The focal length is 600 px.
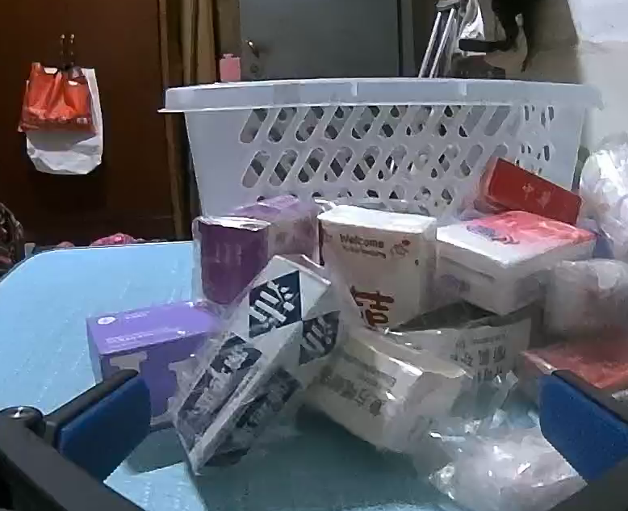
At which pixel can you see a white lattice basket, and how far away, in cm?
(385, 134), 35.0 cm

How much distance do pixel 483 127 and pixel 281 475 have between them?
0.245m

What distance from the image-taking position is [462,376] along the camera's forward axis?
0.199 metres

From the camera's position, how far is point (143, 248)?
1.598 ft

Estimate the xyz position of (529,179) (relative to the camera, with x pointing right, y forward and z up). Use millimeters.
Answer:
(117, 313, 41)

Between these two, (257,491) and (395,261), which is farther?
(395,261)

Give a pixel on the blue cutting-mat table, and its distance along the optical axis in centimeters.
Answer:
[37,312], 36.1 centimeters

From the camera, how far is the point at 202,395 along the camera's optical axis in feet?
0.661

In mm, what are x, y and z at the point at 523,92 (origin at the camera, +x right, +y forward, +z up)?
(125, 337, 98)

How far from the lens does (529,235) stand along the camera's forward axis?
0.871 feet

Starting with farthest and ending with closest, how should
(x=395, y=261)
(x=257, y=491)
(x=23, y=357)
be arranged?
(x=23, y=357)
(x=395, y=261)
(x=257, y=491)

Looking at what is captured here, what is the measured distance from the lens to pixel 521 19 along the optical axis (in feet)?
4.541

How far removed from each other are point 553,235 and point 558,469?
136 mm

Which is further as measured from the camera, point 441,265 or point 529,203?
point 529,203

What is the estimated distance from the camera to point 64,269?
440 mm

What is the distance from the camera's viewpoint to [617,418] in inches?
3.93

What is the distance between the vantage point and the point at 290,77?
274.5 centimetres

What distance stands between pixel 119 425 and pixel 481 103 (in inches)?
11.16

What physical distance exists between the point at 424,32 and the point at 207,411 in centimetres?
272.7

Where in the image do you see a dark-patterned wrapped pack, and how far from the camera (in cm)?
(256, 377), 19.5 cm
